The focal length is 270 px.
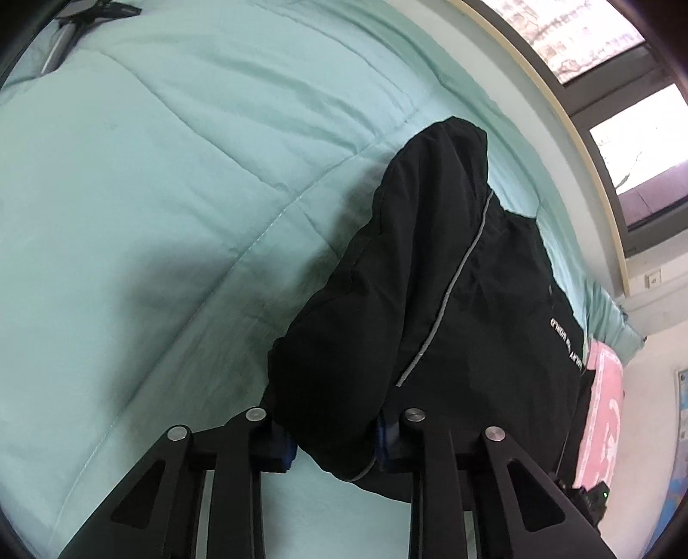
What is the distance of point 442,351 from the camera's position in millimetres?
160

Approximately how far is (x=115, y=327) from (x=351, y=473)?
116 mm

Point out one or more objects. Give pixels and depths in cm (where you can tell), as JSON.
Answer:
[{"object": "mint-green quilt", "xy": [151, 193], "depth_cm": 10.1}, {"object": "black garment", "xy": [452, 292], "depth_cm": 17.3}, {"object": "pink cloth", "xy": [602, 413]}]

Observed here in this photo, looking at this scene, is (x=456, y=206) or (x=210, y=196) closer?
(x=210, y=196)

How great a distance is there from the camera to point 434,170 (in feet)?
0.57

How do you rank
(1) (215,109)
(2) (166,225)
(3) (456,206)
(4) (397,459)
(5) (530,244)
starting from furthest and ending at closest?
(5) (530,244) → (3) (456,206) → (1) (215,109) → (2) (166,225) → (4) (397,459)

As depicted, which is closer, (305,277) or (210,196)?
(210,196)

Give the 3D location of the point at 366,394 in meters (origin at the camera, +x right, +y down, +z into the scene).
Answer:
(0.010, 0.035, 0.087)

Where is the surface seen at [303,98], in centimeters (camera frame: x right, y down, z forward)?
(-3.0, -16.1, 17.5)

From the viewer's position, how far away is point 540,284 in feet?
0.67

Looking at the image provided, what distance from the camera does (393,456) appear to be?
0.217 ft

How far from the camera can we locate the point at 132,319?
0.295ft

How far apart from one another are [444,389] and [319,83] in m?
0.28

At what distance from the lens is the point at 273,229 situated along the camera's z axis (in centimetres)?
14.2

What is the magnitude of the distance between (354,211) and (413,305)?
0.08 m

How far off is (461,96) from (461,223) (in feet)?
1.50

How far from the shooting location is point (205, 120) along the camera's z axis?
4.93 inches

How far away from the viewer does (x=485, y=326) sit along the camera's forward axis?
0.589ft
